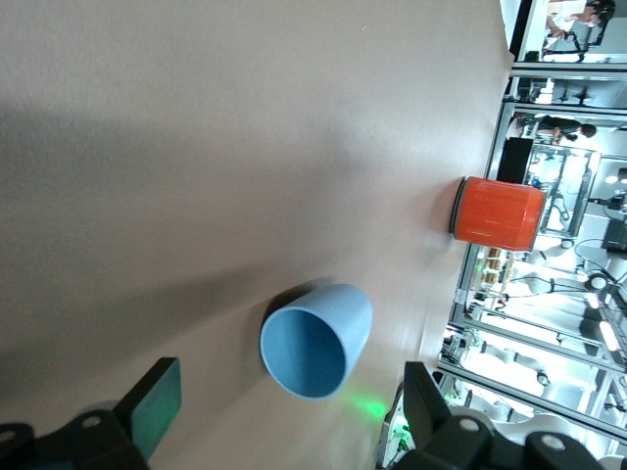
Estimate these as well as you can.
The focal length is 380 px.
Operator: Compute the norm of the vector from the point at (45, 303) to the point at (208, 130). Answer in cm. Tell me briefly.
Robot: 11.6 centimeters or so.
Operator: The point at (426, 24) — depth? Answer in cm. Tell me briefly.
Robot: About 49.7 centimeters.
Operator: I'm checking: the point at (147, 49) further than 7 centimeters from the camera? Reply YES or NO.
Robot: YES
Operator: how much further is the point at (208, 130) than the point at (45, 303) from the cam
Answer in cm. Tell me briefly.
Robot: 5.6 centimeters, approximately.
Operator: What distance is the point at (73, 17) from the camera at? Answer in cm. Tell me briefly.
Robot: Maybe 14.2 centimeters.
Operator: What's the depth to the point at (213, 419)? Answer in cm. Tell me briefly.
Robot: The depth is 28.0 centimeters.
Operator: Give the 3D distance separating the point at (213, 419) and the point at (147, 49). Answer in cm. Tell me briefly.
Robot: I get 24.6 centimeters.
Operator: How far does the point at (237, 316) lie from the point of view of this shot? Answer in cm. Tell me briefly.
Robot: 27.8 centimeters, roughly.
